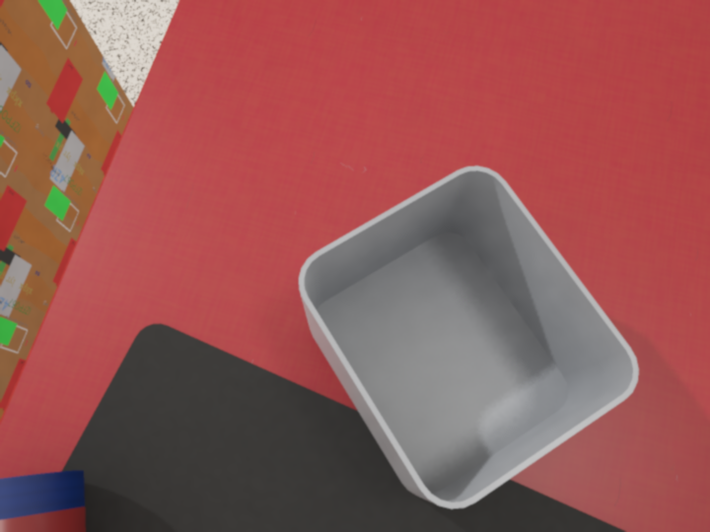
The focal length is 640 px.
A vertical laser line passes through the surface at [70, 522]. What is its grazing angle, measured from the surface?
Around 12°

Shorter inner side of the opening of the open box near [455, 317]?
Around 3.7 in

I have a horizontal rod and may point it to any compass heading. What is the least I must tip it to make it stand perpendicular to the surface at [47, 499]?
Around 34°

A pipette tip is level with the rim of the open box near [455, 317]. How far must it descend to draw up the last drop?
Around 2.9 in

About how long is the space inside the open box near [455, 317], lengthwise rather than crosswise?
Around 4.2 in

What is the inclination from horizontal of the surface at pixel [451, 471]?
Around 0°

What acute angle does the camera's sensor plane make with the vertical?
Around 73°

